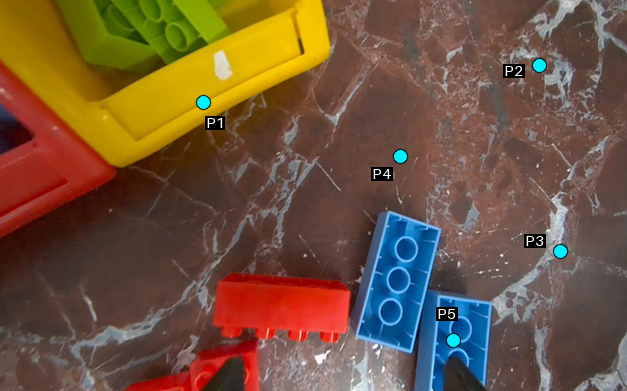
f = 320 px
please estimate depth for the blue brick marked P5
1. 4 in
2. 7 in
2
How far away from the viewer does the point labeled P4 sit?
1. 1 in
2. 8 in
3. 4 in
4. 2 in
2
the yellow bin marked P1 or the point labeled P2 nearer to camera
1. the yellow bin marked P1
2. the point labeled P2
1
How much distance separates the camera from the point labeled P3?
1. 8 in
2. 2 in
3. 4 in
1
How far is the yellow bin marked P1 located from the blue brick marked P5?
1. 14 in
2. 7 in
2
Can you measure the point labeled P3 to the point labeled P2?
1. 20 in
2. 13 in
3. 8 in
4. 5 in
4
